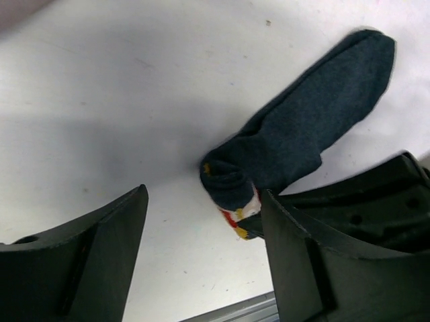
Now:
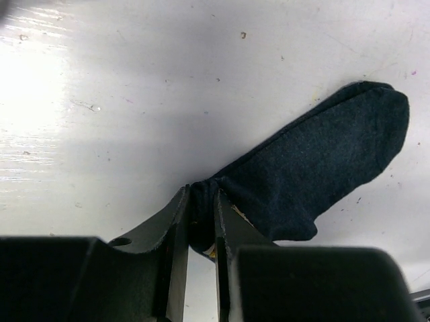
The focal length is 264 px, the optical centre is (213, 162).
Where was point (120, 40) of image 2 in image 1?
[181, 12]
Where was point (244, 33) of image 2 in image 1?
[269, 22]
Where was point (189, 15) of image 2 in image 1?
[234, 0]
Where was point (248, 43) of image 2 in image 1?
[269, 31]
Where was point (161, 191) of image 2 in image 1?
[186, 152]
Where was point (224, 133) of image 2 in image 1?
[242, 104]
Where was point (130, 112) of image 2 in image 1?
[176, 76]
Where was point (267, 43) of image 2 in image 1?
[282, 32]
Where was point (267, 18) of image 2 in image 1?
[284, 13]
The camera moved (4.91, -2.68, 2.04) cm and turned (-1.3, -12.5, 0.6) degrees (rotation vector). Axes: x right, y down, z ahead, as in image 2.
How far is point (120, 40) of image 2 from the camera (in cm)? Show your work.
Match in image 1: (181, 12)
Lens distortion: small
Without the rotation = (181, 12) rotated by (1.3, 12.5, -0.6) degrees = (237, 5)
Shift in x = 237 - 120 = 117 px
Pixels from centre = 237 - 213 = 24 px
Depth = (focal length × move right - pixels from centre × move ahead) / shift = (264 × 4.91 - 24 × 2.04) / 117 = (1296.24 - 48.96) / 117 = 1247.28 / 117 = 10.7 cm
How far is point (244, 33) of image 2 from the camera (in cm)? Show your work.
Match in image 1: (269, 22)
Lens distortion: small
Without the rotation = (269, 22) rotated by (1.3, 12.5, -0.6) degrees = (333, 2)
Shift in x = 333 - 244 = 89 px
Pixels from centre = 333 - 213 = 120 px
Depth = (focal length × move right - pixels from centre × move ahead) / shift = (264 × 4.91 - 120 × 2.04) / 89 = (1296.24 - 244.8) / 89 = 1051.44 / 89 = 11.8 cm
